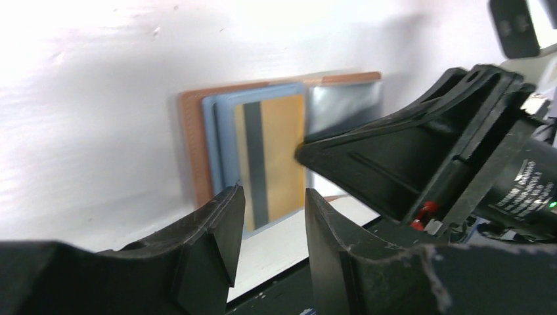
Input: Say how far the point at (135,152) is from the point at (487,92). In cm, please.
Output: 19.0 cm.
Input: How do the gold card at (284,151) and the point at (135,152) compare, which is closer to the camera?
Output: The point at (135,152).
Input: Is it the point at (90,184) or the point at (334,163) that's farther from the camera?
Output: The point at (334,163).
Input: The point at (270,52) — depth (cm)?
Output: 18.0 cm.
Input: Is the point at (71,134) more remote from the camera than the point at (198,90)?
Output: No.
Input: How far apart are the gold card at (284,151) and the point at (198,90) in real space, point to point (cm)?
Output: 7.0 cm.
